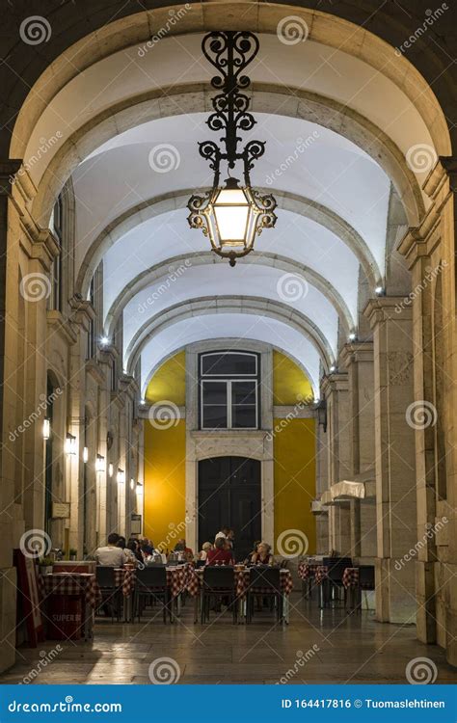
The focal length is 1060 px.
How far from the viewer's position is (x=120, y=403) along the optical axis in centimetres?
2488

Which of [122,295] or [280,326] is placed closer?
[122,295]

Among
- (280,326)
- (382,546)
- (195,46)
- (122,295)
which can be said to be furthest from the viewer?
(280,326)

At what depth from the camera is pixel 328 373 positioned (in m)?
25.8

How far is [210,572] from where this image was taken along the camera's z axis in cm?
1460

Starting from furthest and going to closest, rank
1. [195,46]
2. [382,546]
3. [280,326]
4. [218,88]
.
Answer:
[280,326] > [382,546] > [195,46] > [218,88]

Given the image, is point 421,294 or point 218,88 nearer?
point 218,88

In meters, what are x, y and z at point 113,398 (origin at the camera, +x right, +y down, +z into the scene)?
(-2.55, 0.82, 23.56)

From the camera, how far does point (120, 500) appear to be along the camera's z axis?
25188 millimetres

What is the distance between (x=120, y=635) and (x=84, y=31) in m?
7.08

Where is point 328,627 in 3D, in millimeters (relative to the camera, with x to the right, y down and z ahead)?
(1343, 3574, 14312)

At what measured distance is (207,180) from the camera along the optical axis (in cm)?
1766

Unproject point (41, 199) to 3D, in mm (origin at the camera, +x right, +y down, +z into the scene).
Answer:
(-2122, -1848, 12102)

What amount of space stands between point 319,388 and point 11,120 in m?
22.1

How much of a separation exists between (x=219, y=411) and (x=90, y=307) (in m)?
15.6

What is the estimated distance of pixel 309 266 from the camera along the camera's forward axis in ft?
70.6

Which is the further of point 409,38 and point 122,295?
point 122,295

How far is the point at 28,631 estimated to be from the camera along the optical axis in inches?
431

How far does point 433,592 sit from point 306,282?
1329 centimetres

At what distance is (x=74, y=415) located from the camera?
17422 millimetres

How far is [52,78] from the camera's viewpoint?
10320 millimetres

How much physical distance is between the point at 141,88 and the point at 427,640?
7124 mm

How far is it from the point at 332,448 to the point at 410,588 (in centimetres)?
945
